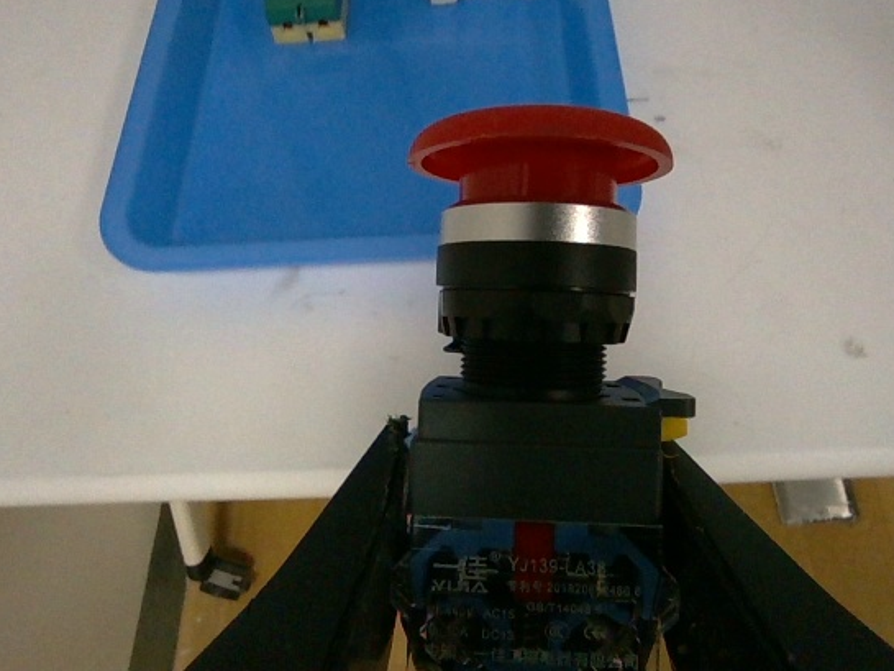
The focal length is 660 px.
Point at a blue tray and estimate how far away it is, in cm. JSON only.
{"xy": [259, 163], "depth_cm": 36.8}
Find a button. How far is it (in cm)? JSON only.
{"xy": [538, 237], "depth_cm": 8.0}
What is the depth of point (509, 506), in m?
0.08
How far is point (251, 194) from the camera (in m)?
0.36
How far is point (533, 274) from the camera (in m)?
0.08
